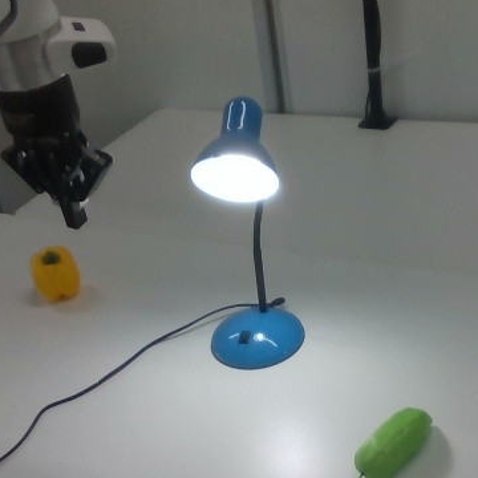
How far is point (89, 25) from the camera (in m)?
0.78
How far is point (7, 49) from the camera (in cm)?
72.5
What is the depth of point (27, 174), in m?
0.86
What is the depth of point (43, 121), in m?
0.78
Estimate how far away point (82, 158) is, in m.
0.82
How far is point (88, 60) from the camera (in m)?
0.77
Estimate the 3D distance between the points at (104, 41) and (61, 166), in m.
0.14
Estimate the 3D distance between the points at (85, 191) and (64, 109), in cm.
9.2
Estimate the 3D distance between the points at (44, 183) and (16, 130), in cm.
8.1
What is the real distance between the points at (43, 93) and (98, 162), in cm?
8.7
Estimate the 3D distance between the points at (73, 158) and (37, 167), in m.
0.05
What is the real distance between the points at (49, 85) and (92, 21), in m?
0.08
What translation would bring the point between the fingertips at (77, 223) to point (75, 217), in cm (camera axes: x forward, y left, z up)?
-1.8, -0.2, 0.6
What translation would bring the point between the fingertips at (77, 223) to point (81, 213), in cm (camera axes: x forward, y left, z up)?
-2.0, -0.9, 1.0
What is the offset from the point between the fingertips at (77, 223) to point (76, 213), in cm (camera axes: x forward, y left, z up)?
-2.2, -0.4, 1.0
